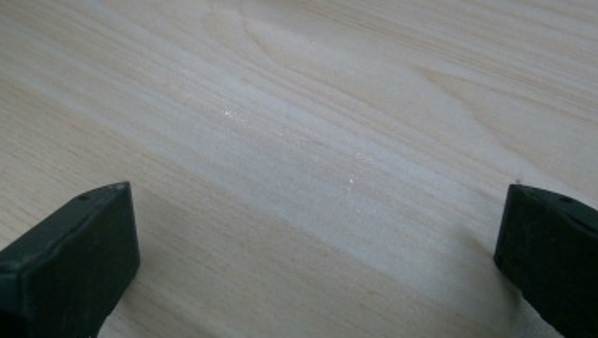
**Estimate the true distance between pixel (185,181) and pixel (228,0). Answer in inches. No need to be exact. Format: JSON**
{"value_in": 3}

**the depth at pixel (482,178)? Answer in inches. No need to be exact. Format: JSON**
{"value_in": 4}

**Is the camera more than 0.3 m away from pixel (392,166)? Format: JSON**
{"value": false}

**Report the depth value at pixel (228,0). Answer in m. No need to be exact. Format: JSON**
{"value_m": 0.14}

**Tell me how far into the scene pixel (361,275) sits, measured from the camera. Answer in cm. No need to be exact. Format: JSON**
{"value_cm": 10}

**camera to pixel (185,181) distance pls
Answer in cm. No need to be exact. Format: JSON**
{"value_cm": 11}

